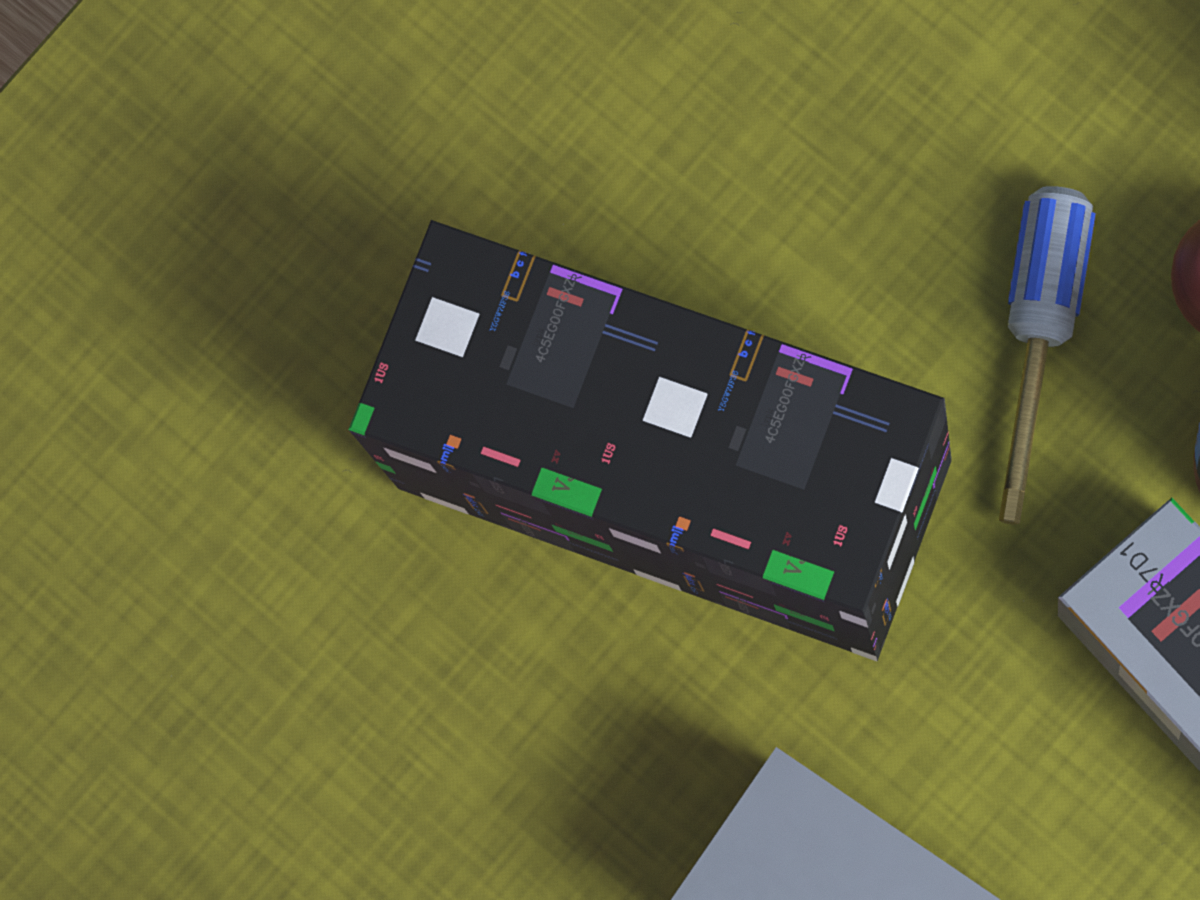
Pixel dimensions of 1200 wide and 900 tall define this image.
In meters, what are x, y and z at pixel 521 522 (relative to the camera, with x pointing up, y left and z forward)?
(-0.022, 0.024, 1.220)

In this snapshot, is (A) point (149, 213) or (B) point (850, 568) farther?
(A) point (149, 213)

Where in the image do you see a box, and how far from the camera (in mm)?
(655,439), 1152 mm

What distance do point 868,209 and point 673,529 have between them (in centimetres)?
16.0

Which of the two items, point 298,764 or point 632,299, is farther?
point 298,764

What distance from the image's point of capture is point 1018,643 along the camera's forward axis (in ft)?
4.014

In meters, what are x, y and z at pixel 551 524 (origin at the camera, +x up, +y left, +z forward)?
(-0.022, 0.015, 1.199)

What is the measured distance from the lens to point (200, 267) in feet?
4.184

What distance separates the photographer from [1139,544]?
1188 millimetres

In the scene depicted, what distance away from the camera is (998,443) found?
123.6cm

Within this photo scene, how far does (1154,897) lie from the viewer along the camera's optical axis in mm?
1204

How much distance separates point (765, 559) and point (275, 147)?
242 millimetres

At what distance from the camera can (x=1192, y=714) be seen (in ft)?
3.860

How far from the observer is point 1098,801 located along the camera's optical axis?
1212 mm

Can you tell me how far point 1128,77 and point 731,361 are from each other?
187 millimetres

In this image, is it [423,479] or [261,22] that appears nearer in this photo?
[423,479]

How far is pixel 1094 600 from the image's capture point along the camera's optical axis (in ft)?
3.892

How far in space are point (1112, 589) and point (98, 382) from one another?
0.329 m
